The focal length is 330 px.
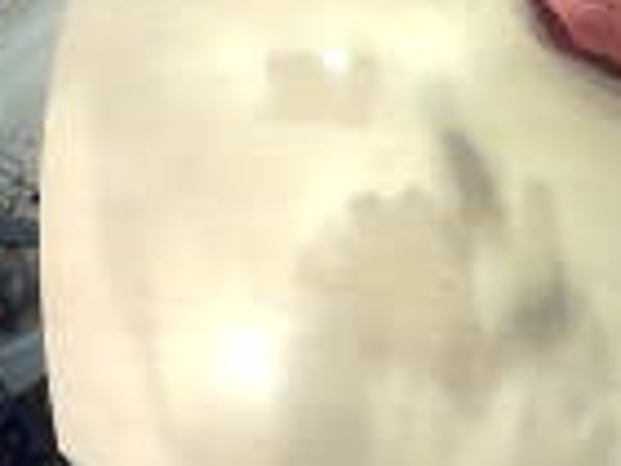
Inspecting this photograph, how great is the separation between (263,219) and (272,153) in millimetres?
39

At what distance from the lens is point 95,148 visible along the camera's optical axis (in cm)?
21.7

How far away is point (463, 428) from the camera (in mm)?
158

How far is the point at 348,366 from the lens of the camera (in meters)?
0.171

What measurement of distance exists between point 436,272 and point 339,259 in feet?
0.168

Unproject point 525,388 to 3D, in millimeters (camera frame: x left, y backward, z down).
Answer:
(-123, -159, 73)

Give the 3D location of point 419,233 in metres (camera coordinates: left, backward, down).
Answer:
(-0.057, -0.179, -0.002)

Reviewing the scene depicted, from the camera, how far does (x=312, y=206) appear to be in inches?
7.42

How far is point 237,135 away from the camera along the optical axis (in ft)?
0.661

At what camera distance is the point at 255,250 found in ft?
0.617

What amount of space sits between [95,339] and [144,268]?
6.7 centimetres

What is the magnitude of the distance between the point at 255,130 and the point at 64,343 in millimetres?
204

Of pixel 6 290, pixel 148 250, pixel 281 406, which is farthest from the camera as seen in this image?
pixel 6 290

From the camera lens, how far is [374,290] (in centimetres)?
17.7

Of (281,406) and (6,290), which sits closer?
(281,406)

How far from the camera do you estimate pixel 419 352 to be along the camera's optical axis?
16.9cm

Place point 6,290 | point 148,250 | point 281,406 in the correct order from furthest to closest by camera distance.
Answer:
1. point 6,290
2. point 148,250
3. point 281,406

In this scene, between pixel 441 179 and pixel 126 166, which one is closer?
pixel 441 179

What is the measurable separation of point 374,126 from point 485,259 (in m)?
0.090

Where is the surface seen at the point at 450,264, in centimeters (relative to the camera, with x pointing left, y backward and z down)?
(-7.3, -17.5, 1.3)

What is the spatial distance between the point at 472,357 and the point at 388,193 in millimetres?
96

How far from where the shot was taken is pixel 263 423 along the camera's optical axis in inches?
6.68

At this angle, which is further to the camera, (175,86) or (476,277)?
(175,86)
